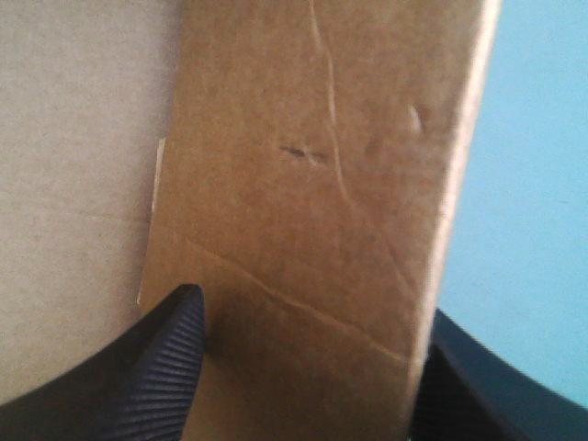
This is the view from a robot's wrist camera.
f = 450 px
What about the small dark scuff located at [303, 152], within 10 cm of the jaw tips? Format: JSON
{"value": true}

